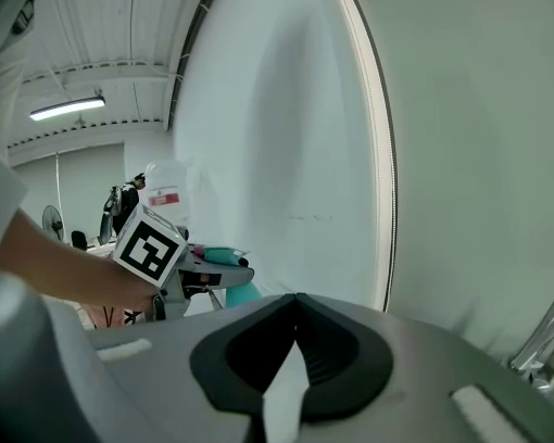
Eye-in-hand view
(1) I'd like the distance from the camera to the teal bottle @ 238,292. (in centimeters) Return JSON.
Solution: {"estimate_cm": 26.7}
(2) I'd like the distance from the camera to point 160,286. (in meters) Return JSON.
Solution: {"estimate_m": 0.177}
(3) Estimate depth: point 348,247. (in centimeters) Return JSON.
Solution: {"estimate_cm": 25.4}
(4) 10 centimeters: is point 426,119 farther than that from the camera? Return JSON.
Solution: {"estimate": true}
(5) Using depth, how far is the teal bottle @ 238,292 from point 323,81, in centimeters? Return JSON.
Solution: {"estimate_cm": 38.7}
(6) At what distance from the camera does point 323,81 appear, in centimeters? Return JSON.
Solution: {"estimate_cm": 21.7}
